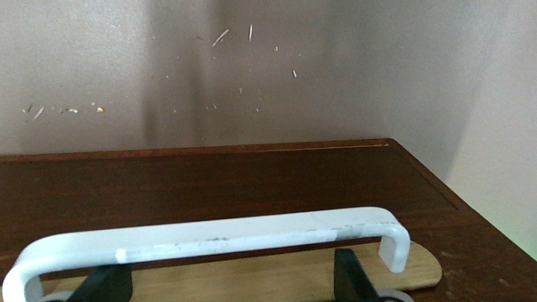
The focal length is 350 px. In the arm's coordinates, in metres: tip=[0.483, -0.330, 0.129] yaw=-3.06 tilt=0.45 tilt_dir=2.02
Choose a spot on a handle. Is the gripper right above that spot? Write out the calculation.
Handle: pixel (59, 252)
Spot straight below the gripper: (233, 264)
Error right in the picture: about -0.061 m
Error up in the picture: about 0.043 m
Picture right, in the arm's axes = (cos(yaw), sin(yaw)) = (cos(-3.06), sin(-3.06)) = (-0.997, -0.082)
Picture up, in the arm's axes = (-sin(yaw), cos(yaw)) = (0.082, -0.997)
Move = error right * picture right + error up * picture up = -0.061 * (-0.997, -0.082) + 0.043 * (0.082, -0.997) = (0.064, -0.038) m
Target = tip + move = (0.483, -0.330) + (0.064, -0.038) = (0.547, -0.368) m
Length of the move = sqrt(0.064^2 + (-0.038)^2) = 0.074 m
Lined up (within 0.02 m)? 0.074 >= 0.02, so no
